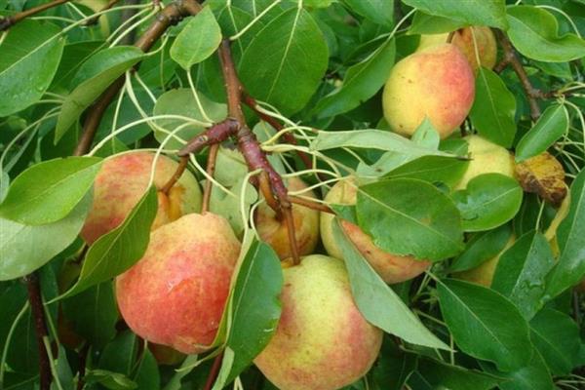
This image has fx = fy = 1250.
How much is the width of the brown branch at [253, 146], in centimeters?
1.1 centimeters.
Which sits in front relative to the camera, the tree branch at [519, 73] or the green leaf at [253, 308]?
The green leaf.
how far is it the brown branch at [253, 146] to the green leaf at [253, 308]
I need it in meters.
0.096 meters.
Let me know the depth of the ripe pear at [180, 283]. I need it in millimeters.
651 millimeters.
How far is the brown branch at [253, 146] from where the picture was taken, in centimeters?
68.3 centimeters.
